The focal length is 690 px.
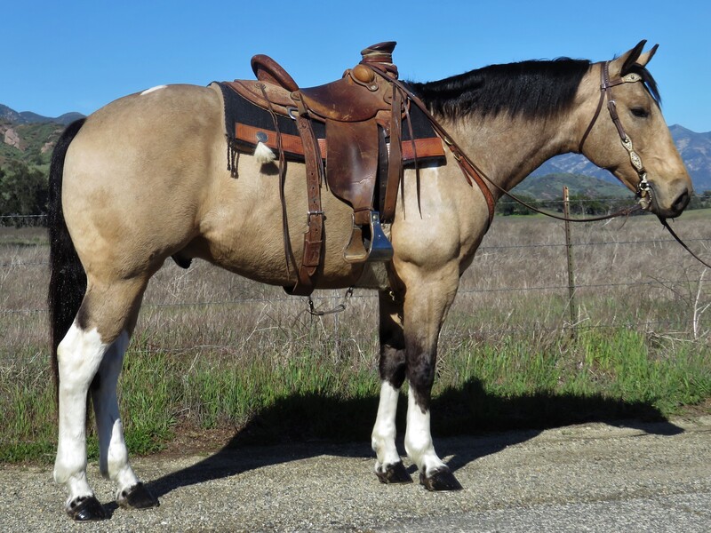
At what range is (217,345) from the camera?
5.82 metres

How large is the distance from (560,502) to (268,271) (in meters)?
2.01

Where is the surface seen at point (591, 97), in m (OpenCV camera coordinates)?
(1.46, -1.05, 4.26)

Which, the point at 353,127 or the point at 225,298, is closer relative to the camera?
the point at 353,127

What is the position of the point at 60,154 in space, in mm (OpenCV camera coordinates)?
(-1550, -592, 3627)

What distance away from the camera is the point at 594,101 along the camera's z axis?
425 cm

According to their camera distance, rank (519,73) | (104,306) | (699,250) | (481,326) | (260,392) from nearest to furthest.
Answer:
(104,306)
(519,73)
(260,392)
(481,326)
(699,250)

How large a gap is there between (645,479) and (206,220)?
2933 mm

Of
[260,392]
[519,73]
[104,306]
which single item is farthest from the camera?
[260,392]

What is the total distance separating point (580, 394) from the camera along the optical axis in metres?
5.72

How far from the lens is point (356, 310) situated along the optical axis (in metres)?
6.78

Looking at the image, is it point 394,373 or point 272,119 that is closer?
point 272,119

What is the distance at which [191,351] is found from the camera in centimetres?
566

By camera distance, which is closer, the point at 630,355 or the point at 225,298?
the point at 630,355

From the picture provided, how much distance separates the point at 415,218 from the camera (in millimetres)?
3850

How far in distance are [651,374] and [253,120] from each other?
427cm

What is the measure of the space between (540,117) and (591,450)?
2257 millimetres

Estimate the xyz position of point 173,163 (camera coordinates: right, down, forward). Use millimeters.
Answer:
(-901, -509, 3416)

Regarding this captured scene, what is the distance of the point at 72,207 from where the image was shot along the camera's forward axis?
3383 mm

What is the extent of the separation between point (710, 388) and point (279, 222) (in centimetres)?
426

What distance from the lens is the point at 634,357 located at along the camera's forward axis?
20.3 ft

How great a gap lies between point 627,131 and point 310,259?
83.0 inches

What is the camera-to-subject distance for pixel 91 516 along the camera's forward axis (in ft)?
11.2
